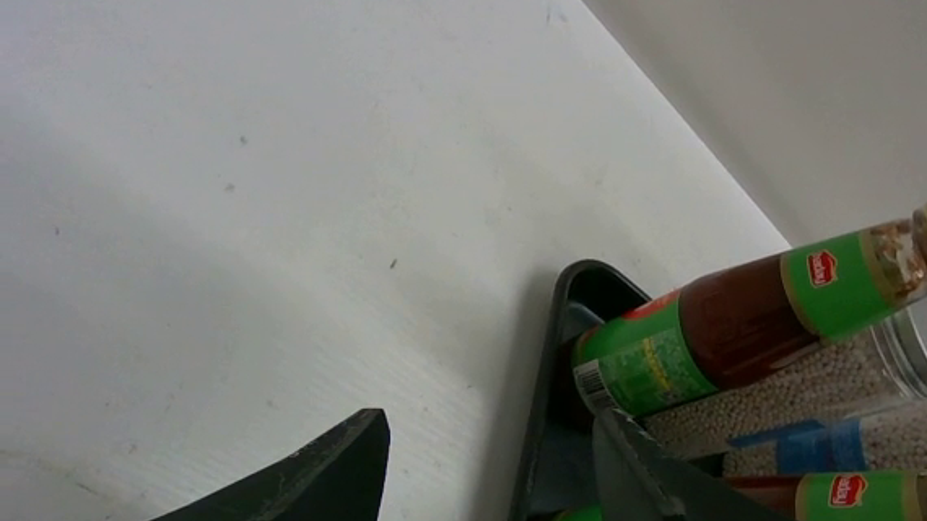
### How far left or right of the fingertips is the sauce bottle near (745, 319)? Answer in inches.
right 4.0

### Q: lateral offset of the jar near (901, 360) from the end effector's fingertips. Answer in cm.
right 17.5

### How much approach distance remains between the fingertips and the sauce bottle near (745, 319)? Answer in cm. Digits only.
9.1

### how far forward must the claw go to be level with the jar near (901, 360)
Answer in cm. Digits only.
8.8

